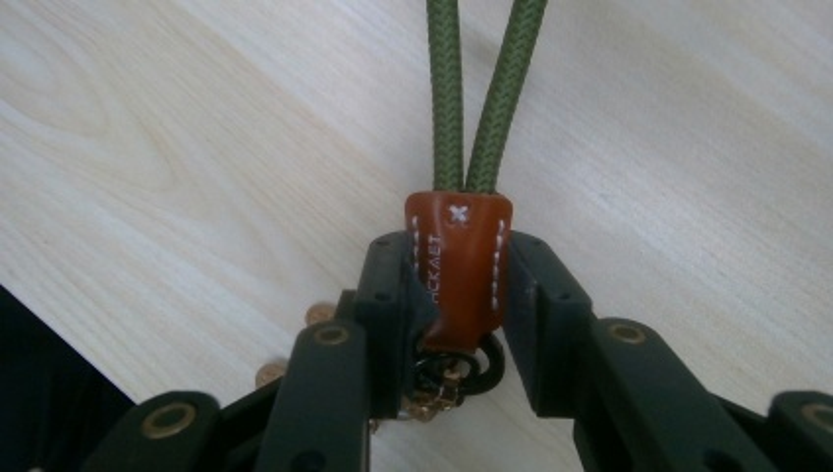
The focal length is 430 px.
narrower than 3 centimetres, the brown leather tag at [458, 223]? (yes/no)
yes
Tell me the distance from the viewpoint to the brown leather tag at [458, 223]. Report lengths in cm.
8.4 centimetres
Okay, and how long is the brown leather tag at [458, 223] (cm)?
3.2 centimetres
